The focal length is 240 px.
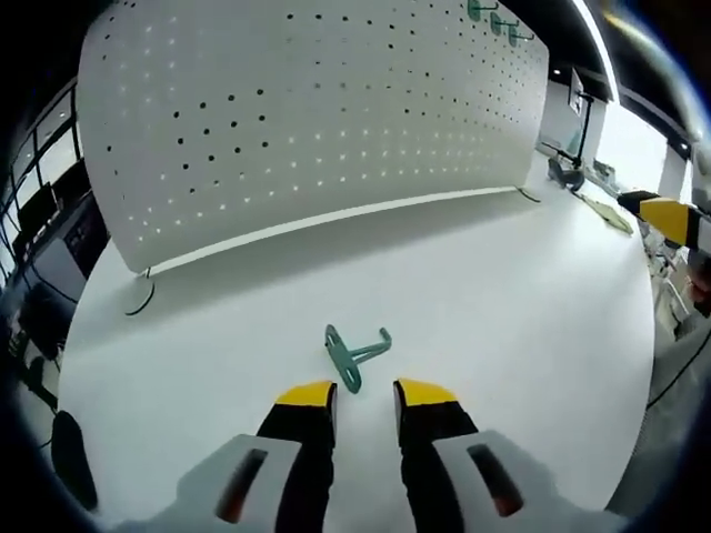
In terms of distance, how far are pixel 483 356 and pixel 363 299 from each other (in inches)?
4.07

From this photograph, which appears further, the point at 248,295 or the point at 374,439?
the point at 248,295

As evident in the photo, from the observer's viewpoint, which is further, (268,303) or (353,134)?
(353,134)

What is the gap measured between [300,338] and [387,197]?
20.7 centimetres

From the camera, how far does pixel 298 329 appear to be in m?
0.162

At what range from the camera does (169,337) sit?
14.2 centimetres

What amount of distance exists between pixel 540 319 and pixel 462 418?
16.9 centimetres

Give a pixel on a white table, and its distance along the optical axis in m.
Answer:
(478,301), 0.186 m

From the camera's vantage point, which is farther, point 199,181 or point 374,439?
point 199,181

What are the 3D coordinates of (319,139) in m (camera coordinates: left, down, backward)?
(0.041, -0.130, -0.203)

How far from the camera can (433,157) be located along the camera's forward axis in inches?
10.91

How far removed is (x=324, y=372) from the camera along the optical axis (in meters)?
0.139

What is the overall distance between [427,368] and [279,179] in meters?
0.211

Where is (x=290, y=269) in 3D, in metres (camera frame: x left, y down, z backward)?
(0.064, -0.002, -0.207)

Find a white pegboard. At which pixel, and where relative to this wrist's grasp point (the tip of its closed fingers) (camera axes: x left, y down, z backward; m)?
[300,122], offset (0.054, -0.190, -0.058)

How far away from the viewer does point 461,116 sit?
24.7 centimetres

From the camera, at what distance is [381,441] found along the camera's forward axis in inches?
4.19

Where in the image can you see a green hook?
(353, 354)

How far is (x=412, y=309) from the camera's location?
179 mm

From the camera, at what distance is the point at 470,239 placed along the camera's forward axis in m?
0.256
